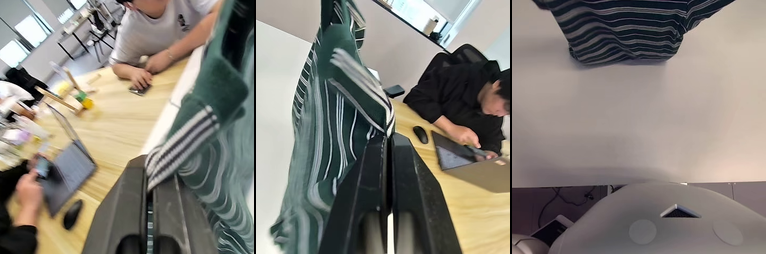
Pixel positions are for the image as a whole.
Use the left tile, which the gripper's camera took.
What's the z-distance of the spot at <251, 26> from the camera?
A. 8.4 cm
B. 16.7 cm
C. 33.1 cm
A
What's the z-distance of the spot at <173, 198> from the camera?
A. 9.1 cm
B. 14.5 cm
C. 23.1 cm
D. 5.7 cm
D
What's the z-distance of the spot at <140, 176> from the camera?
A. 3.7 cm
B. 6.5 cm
B
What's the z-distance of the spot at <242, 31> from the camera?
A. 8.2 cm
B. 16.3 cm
A
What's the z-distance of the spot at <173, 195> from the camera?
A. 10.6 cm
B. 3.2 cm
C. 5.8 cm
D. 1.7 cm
C
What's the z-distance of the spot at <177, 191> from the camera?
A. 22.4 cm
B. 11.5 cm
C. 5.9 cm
C
